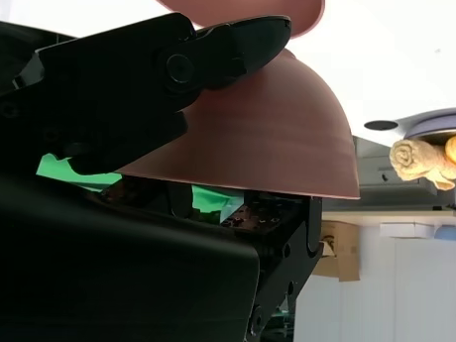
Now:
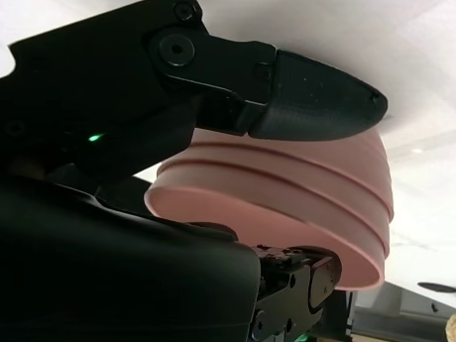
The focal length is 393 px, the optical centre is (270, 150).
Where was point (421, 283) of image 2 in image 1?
[367, 123]
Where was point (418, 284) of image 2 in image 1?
[365, 125]
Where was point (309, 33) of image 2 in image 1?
out of view
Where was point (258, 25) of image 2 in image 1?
out of view
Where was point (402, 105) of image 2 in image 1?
out of view
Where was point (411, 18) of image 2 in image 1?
out of view
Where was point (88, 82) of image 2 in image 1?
on the gripper
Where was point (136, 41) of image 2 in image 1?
on the gripper
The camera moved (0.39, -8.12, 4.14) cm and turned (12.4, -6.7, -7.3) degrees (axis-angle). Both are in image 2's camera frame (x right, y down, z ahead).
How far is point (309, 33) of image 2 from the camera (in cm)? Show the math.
In image 1: out of view, so can't triangulate
Depth by eye ≈ 18.5 cm
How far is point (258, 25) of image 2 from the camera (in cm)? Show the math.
In image 1: out of view, so can't triangulate
Depth by eye ≈ 18.8 cm
